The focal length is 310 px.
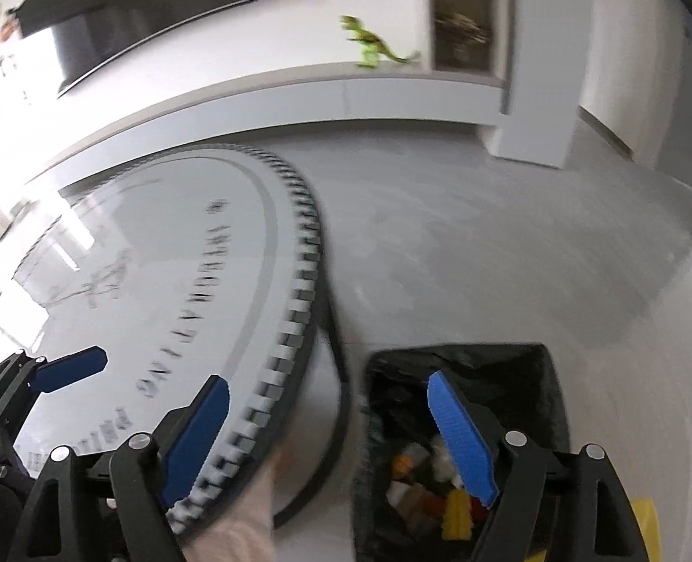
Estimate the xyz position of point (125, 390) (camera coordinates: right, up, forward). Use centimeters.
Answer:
(-21.4, -10.5, 22.8)

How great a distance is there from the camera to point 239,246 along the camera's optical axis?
33.5 centimetres

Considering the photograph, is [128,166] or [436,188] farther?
[128,166]

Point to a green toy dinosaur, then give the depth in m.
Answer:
(373, 44), 0.942 m

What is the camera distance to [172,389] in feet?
0.752

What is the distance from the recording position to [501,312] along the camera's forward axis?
716mm

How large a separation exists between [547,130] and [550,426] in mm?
1220

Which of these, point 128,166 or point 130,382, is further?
point 128,166

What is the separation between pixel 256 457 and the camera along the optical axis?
0.628 feet

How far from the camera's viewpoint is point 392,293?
0.780 metres

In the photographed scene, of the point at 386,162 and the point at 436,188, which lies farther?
the point at 386,162

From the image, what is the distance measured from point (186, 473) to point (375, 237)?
878mm

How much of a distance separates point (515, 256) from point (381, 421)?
68.9cm

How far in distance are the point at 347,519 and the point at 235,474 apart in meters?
0.425

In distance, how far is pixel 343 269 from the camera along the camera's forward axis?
2.775 ft

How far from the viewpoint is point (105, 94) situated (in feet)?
3.729

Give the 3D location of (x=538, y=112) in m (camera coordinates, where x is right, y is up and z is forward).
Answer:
(0.808, 0.711, 0.945)

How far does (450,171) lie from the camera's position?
44.39 inches
